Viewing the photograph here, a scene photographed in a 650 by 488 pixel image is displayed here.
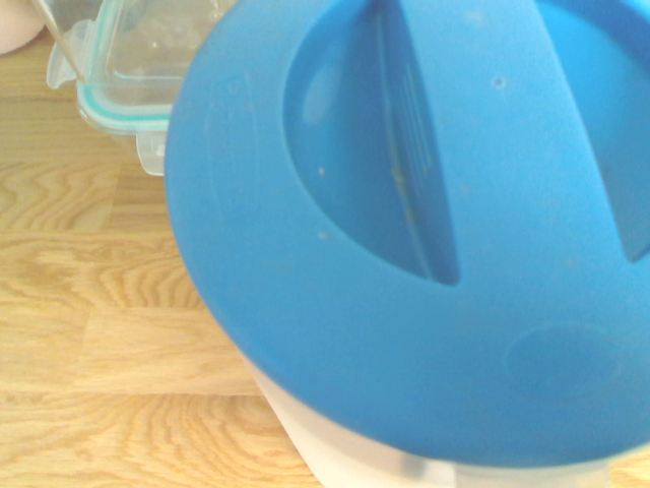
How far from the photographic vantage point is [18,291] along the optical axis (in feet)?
1.234

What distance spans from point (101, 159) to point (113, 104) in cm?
7.7

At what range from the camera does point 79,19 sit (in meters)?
0.387

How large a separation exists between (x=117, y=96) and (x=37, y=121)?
0.113 m

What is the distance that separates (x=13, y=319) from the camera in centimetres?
36.8

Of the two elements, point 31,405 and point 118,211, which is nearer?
point 31,405

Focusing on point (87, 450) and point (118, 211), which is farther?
point (118, 211)

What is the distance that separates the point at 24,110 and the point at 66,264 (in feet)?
0.429

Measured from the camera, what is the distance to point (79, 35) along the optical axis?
381 millimetres

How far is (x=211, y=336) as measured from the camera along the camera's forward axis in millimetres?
360

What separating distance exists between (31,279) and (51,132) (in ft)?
0.362

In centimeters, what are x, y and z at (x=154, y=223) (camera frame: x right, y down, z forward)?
(-11.0, -1.0, 39.5)

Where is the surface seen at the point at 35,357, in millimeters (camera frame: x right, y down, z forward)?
(-167, 68, 357)

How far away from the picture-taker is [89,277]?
379mm

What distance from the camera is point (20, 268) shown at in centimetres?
38.3

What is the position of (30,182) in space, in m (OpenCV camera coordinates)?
(-0.195, -0.037, 0.411)

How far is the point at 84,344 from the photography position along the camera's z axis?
0.360 m

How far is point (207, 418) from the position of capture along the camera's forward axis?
1.111 ft

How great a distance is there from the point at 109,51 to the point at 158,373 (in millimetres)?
194

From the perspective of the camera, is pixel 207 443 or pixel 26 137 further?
pixel 26 137

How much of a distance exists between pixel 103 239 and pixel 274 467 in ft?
0.581
